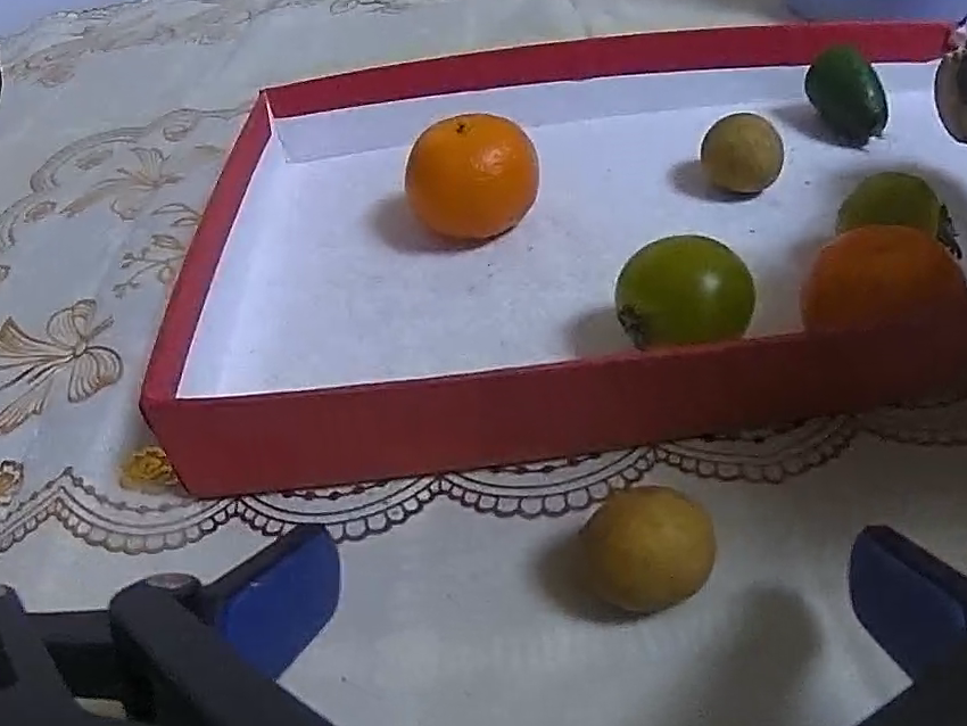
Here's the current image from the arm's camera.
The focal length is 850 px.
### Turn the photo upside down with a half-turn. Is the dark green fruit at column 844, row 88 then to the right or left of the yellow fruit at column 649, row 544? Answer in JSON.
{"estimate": "left"}

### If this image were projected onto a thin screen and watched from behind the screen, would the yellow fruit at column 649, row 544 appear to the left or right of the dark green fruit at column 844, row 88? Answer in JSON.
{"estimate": "right"}

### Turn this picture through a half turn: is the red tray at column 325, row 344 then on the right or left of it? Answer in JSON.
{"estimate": "right"}

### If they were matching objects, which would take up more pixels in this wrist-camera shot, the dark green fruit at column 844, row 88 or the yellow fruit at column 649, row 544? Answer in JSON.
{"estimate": "the yellow fruit"}

